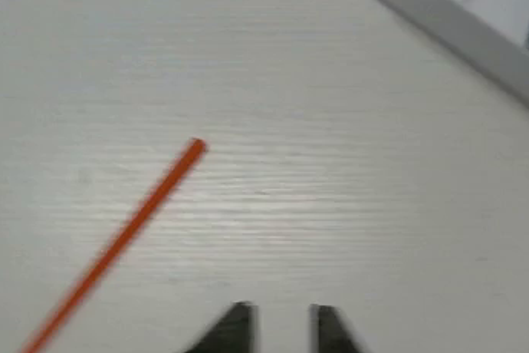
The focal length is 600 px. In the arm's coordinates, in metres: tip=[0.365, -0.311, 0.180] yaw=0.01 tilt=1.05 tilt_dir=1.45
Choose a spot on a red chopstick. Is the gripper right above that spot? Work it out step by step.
Red chopstick: at (106, 260)
Where the gripper would land: (228, 331)
Error right in the picture ≈ -0.062 m
Error up in the picture ≈ 0.035 m
Picture right, in the arm's axes = (cos(yaw), sin(yaw)) = (cos(0.01), sin(0.01)) = (1.000, 0.010)
Picture up, in the arm's axes = (-sin(yaw), cos(yaw)) = (-0.010, 1.000)
Move = error right · picture right + error up · picture up = -0.062 · (1.000, 0.010) + 0.035 · (-0.010, 1.000) = (-0.062, 0.034) m
Target = tip + move = (0.365, -0.311) + (-0.062, 0.034) = (0.303, -0.277) m
Distance to move = √((-0.062)² + 0.034²) = 0.071 m
Lined up (within 0.02 m)? 0.071 ≥ 0.02, so no
